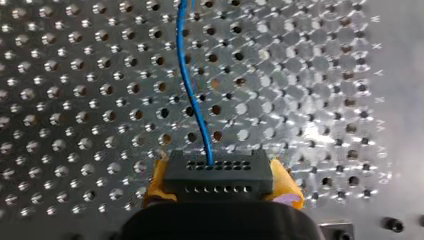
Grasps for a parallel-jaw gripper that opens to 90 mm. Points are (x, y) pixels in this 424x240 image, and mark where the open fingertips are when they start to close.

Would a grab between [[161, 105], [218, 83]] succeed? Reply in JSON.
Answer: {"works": true}

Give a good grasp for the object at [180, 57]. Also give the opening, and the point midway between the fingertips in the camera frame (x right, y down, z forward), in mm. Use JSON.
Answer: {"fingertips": [[175, 100], [204, 85]], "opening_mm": 24, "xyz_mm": [-17, -26, 220]}

